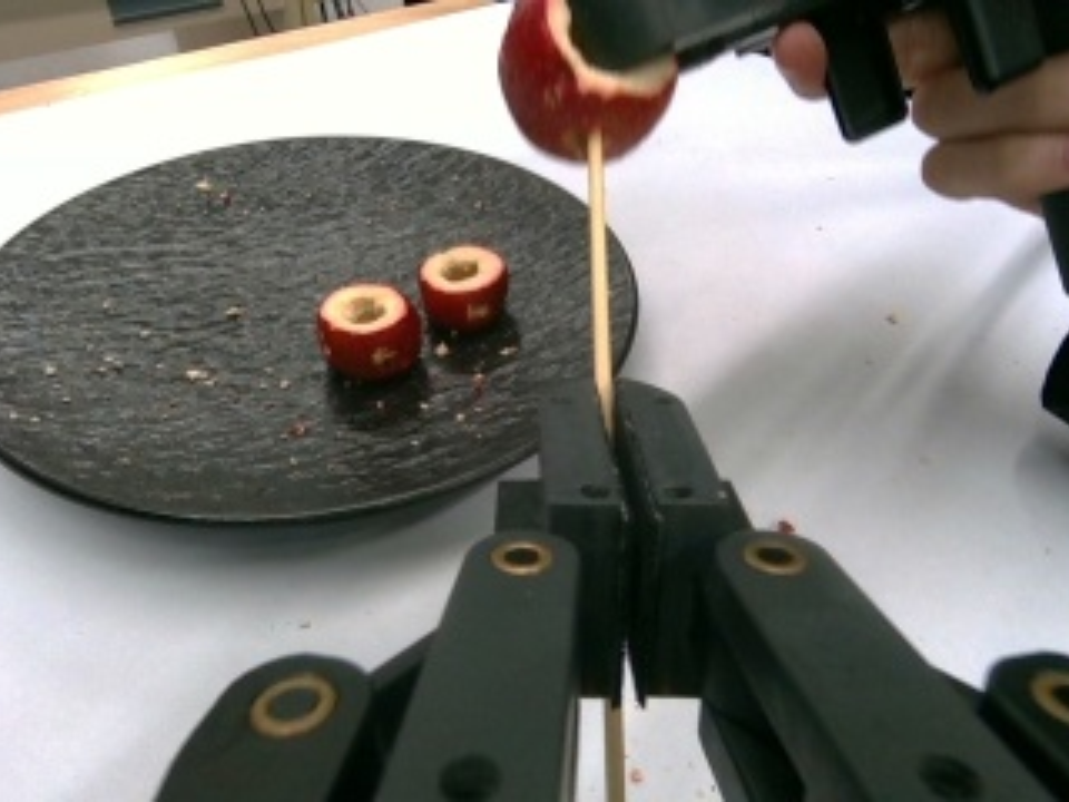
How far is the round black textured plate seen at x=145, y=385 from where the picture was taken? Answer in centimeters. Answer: 20.8 cm
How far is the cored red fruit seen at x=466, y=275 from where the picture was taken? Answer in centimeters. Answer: 24.1 cm
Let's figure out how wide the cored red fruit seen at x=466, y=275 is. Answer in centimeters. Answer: 2.7 cm
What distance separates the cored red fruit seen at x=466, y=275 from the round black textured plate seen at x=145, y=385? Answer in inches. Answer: 4.0 in
